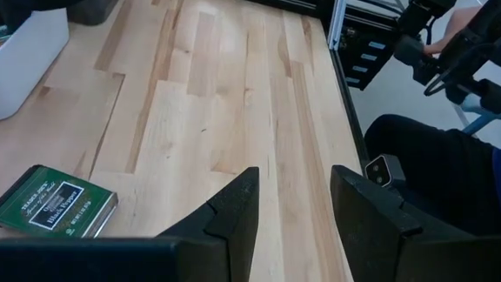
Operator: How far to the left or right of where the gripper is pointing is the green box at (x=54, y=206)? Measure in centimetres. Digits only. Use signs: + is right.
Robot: -21.0
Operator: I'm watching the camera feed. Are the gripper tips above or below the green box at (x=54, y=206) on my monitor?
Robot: above
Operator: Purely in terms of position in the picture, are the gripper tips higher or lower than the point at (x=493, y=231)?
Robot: higher
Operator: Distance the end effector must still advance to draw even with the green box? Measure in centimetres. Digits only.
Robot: 12.0
